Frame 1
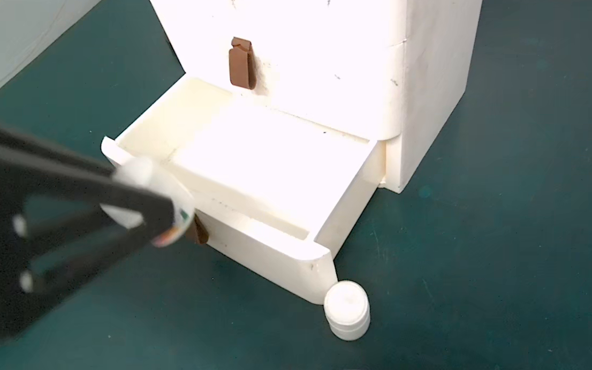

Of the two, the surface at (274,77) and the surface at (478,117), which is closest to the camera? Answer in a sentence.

From the camera's viewpoint, the closer of the surface at (274,77) and the surface at (478,117) is the surface at (274,77).

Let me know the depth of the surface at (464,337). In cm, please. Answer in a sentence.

In this image, the depth of the surface at (464,337) is roughly 27.1 centimetres.

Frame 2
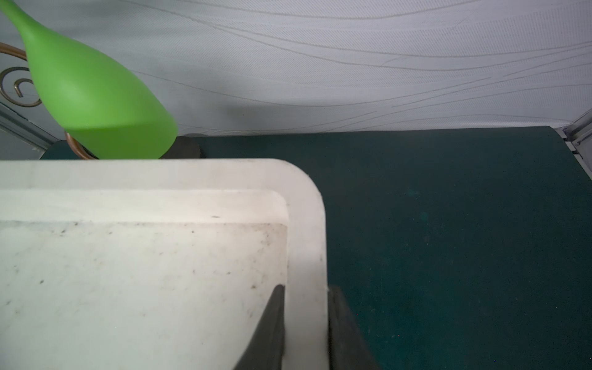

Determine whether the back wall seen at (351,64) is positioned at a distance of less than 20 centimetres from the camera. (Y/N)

N

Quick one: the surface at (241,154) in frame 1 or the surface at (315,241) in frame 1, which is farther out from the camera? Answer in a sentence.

Measured from the camera, the farther of the surface at (315,241) in frame 1 and the surface at (241,154) in frame 1 is the surface at (241,154) in frame 1.

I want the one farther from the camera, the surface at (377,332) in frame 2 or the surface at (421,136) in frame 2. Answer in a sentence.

Between the surface at (377,332) in frame 2 and the surface at (421,136) in frame 2, the greater distance from the camera belongs to the surface at (421,136) in frame 2.

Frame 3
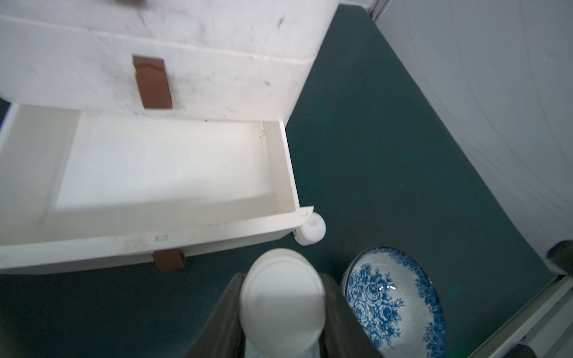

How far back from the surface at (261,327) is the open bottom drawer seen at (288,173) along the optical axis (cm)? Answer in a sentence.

The open bottom drawer seen at (288,173) is more remote from the camera than the surface at (261,327) by 13.7 centimetres.

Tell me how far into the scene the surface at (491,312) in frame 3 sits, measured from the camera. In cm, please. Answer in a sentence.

The surface at (491,312) in frame 3 has a depth from the camera of 28.9 centimetres.

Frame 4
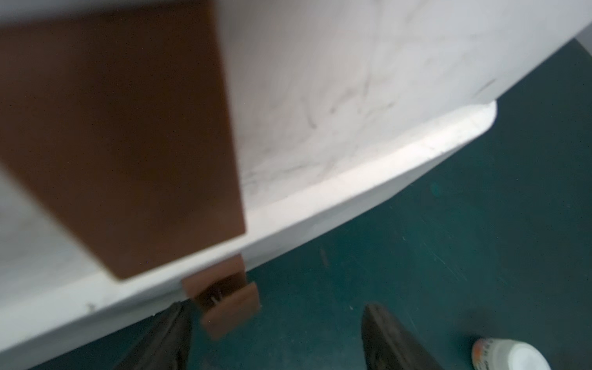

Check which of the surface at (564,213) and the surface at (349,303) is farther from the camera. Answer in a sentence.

Comparing the surface at (349,303) and the surface at (564,213), the more distant object is the surface at (564,213).

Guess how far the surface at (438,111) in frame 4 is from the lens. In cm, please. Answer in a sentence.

The distance from the camera to the surface at (438,111) in frame 4 is 9.0 centimetres.

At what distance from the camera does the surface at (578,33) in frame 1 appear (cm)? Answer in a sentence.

The z-distance from the camera to the surface at (578,33) in frame 1 is 46.6 centimetres.

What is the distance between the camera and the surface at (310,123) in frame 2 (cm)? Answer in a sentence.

The distance between the lens and the surface at (310,123) in frame 2 is 46.0 centimetres.

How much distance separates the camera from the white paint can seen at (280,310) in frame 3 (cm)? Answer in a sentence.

From the lens, the white paint can seen at (280,310) in frame 3 is about 7.6 centimetres away.

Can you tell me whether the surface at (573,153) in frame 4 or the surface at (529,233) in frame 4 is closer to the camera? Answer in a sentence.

Comparing the surface at (573,153) in frame 4 with the surface at (529,233) in frame 4, the nearer to the camera is the surface at (529,233) in frame 4.

